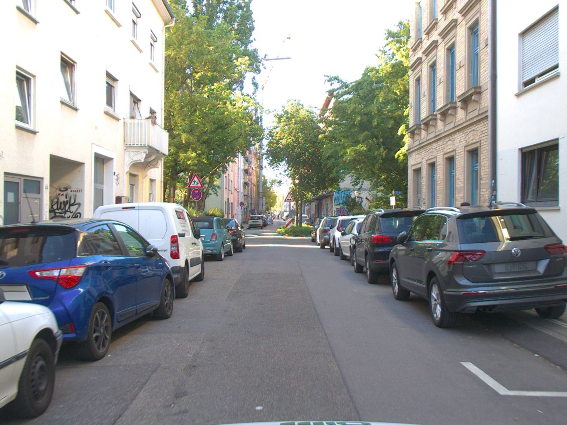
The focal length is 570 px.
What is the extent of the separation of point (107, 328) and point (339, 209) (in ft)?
184

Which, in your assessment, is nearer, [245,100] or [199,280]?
[199,280]

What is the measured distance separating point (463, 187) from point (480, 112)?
2645mm

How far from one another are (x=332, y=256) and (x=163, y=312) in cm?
1438

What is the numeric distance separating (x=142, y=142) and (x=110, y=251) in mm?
16045

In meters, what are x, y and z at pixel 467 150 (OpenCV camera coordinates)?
(5.82, -1.87, 17.92)

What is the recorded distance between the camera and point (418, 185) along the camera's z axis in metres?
25.2

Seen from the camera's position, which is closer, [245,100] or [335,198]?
[245,100]

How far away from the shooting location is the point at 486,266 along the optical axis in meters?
7.54

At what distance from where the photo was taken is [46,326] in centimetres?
463

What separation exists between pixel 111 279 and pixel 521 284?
4929mm

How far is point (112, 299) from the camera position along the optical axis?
20.4 ft

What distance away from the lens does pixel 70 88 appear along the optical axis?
56.0 feet

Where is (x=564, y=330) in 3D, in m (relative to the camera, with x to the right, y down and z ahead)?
(3.71, 1.49, 7.47)

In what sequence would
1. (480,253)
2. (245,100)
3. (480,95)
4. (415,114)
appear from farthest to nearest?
(245,100) → (415,114) → (480,95) → (480,253)

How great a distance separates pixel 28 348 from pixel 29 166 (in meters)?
10.7

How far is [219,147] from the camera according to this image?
36393mm

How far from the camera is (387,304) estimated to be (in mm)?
10416

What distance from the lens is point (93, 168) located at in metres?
18.6

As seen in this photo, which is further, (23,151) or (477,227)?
(23,151)

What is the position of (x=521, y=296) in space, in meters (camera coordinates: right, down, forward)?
(2.94, 0.99, 7.01)

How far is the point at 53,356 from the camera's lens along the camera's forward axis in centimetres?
478

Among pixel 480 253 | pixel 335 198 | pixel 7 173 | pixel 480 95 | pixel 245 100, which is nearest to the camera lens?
pixel 480 253
